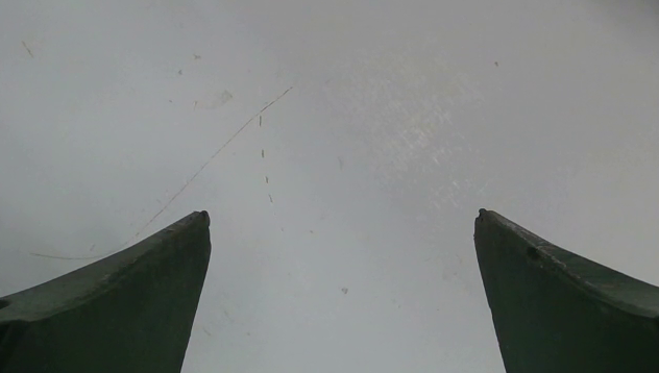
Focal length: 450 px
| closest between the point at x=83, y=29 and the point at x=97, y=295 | the point at x=97, y=295 |
